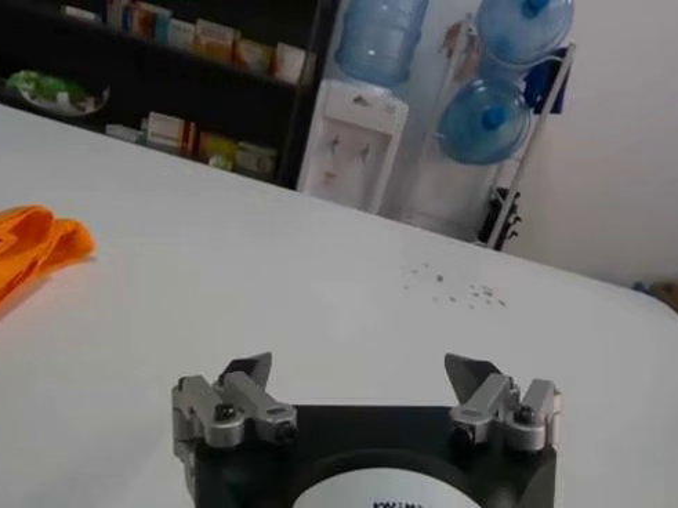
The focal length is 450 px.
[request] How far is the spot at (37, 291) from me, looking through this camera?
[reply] Roughly 0.307 meters from the viewpoint.
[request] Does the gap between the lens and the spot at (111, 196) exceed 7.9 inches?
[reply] Yes.
